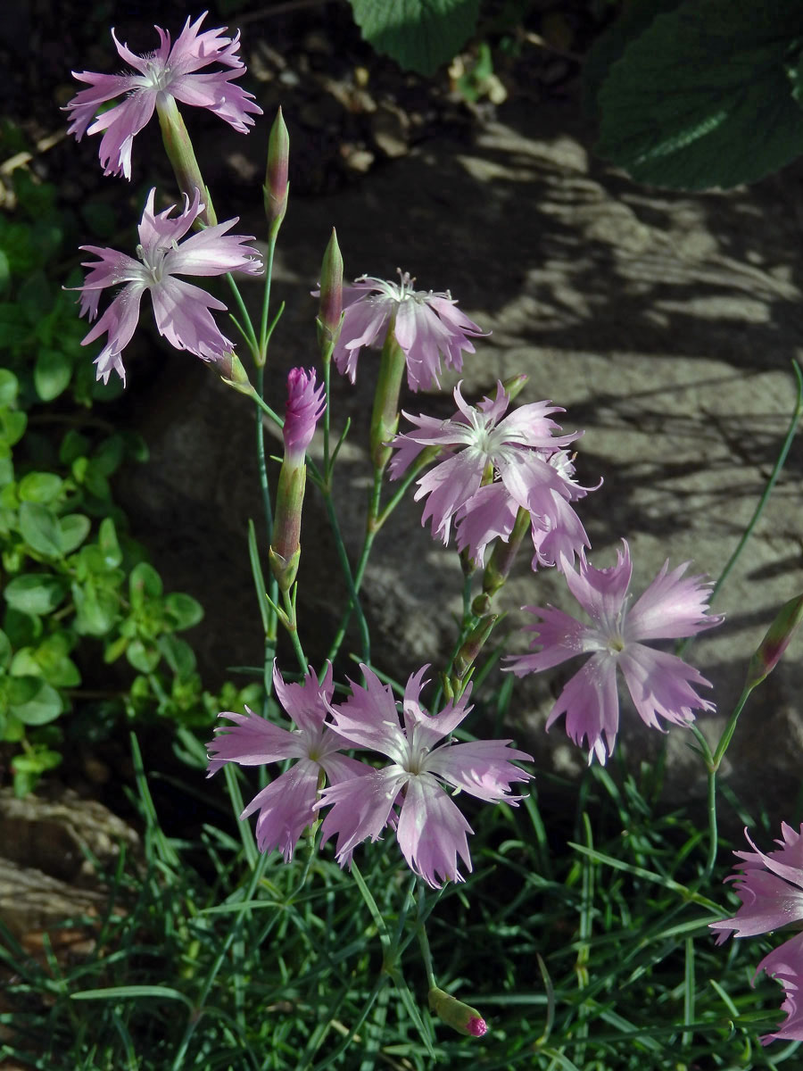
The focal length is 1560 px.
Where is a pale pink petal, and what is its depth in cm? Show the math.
Location: (432, 832)
Endpoints: (418, 776), (439, 887)
Span in the image = sqrt((439 - 418)^2 + (887 - 776)^2) = 113 px
True span: about 1.8 cm
Depth = focal length * true span / span in the image = 1560 * 1.8 / 113 = 24.8 cm
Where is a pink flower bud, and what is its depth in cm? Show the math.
Location: (277, 172)
Endpoints: (272, 230), (280, 108)
Span in the image = sqrt((280 - 272)^2 + (230 - 108)^2) = 122 px
True span: about 2.3 cm
Depth = focal length * true span / span in the image = 1560 * 2.3 / 122 = 29.4 cm
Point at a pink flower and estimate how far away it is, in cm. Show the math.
Location: (621, 649)
Endpoints: (548, 726), (685, 563)
Span in the image = sqrt((685 - 548)^2 + (726 - 563)^2) = 213 px
True span: about 3.5 cm
Depth = focal length * true span / span in the image = 1560 * 3.5 / 213 = 25.6 cm
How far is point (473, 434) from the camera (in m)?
0.26
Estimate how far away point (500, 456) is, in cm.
25.9
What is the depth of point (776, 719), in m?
0.39
